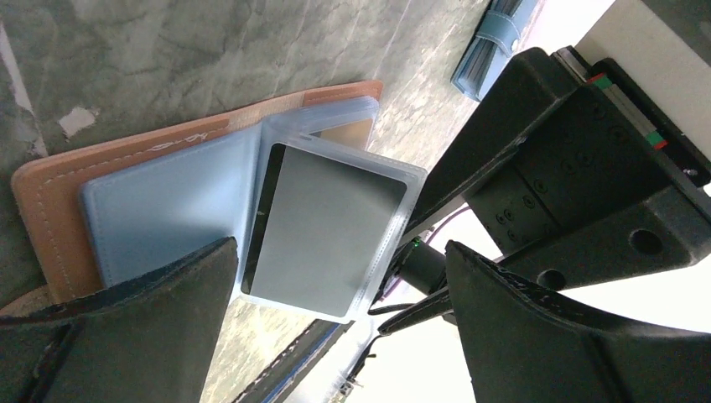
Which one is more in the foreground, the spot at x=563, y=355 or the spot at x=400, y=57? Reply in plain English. Of the spot at x=563, y=355 and the spot at x=400, y=57, the shallower in depth is the spot at x=563, y=355.
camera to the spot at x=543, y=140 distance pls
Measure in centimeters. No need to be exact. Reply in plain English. From the look of it, the spot at x=543, y=140 is 14 centimetres from the camera.
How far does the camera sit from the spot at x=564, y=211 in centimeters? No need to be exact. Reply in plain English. The range from the camera to the spot at x=564, y=211 is 14 centimetres.
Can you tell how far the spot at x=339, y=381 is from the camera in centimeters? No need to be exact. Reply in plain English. The camera depth at the spot at x=339, y=381 is 81 centimetres.
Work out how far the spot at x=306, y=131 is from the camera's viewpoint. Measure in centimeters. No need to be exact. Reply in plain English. The distance between the lens and the spot at x=306, y=131 is 15 centimetres.
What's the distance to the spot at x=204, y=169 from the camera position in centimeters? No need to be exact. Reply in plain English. The spot at x=204, y=169 has a depth from the camera of 12 centimetres.
